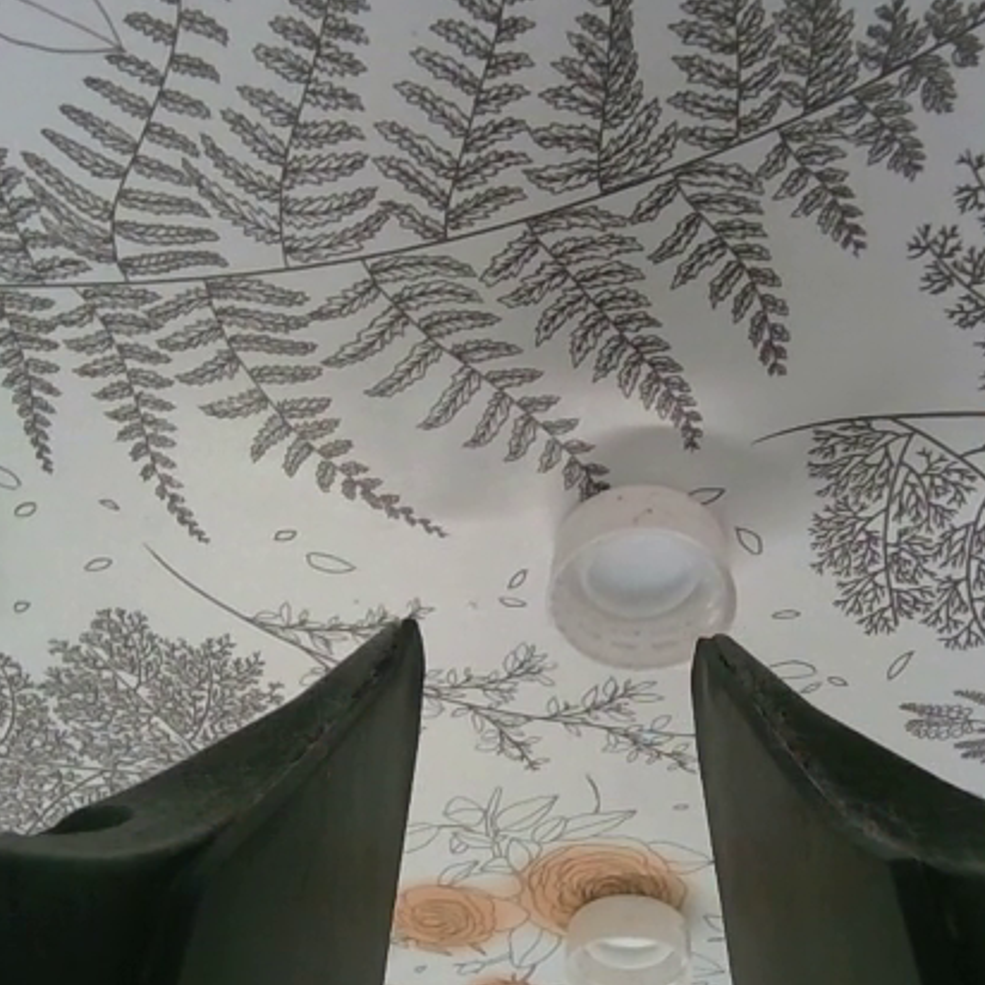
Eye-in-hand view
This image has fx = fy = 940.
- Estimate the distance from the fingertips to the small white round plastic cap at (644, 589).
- 0.019 metres
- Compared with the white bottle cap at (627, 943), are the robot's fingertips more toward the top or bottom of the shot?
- top
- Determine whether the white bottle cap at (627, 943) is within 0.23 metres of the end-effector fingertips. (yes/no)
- yes
